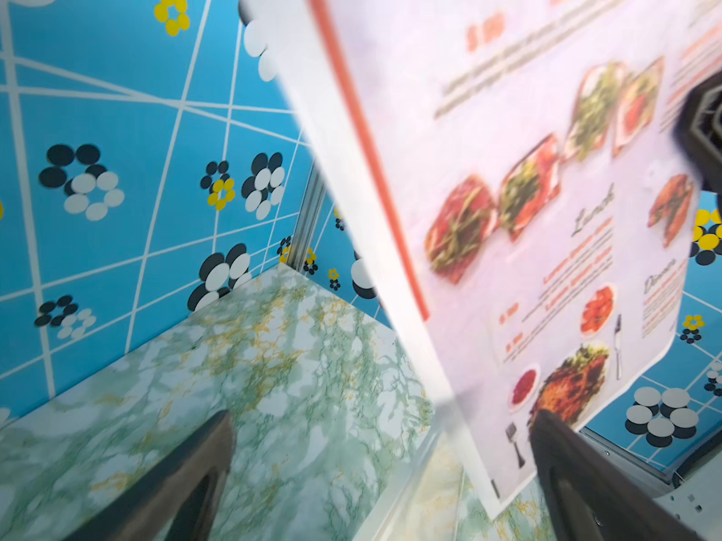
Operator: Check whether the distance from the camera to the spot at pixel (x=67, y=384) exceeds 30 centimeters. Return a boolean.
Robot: true
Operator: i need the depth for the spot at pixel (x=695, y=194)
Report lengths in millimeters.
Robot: 138 millimeters
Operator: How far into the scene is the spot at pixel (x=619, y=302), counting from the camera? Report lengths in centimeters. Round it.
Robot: 15 centimeters
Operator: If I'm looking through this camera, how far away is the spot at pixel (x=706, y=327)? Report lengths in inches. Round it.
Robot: 22 inches
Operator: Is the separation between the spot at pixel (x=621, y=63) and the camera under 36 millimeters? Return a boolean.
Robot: false
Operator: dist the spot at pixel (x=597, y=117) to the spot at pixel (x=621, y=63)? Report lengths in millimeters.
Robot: 18 millimeters
